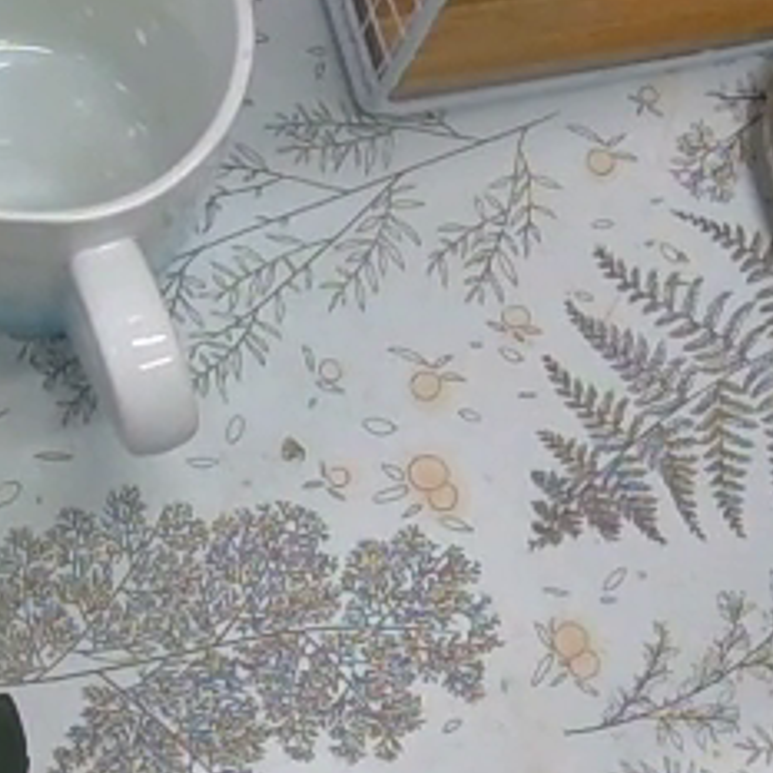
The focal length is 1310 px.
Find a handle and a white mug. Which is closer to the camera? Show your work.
Handle: pixel (124, 340), depth ≈ 25.1 cm
White mug: pixel (14, 1), depth ≈ 30.7 cm
Depths: 25.1 < 30.7
Answer: handle
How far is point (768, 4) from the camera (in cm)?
38.2
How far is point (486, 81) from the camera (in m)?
0.356
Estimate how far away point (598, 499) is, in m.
0.363
